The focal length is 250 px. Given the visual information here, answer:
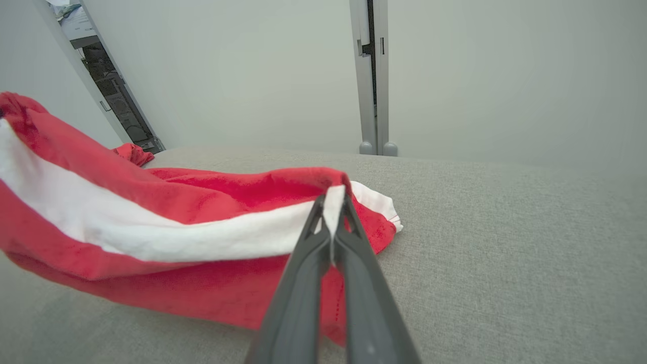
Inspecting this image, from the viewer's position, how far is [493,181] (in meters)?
0.31

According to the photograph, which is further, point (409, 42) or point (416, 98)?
point (416, 98)

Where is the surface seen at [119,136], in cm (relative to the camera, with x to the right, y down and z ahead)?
(-71.3, -15.5, 85.2)

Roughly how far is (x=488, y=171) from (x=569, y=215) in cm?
10.2

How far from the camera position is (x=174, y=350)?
0.664 ft

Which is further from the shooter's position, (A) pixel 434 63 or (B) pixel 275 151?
(A) pixel 434 63

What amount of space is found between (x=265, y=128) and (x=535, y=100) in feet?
2.37

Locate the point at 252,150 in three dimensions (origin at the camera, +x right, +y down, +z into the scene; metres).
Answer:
(-0.142, -0.060, 0.499)

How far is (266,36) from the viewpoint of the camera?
660mm

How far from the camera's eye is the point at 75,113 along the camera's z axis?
733mm

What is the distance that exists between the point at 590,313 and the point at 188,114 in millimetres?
1121

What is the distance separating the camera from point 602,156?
51.0cm

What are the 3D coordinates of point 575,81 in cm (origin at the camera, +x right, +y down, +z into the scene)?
(48.9, -19.3, 46.2)

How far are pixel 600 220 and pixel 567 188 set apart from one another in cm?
5.3

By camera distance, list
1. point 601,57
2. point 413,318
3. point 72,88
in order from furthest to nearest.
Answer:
1. point 72,88
2. point 601,57
3. point 413,318

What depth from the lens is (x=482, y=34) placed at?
1.580ft

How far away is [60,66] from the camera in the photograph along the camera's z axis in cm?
68.7

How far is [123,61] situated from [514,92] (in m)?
1.27

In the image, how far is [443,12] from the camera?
489 millimetres

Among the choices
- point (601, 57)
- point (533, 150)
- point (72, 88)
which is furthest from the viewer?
point (72, 88)

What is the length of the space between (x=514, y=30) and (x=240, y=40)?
2.131 feet

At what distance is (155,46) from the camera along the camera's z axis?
0.83m

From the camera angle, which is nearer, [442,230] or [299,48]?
[442,230]
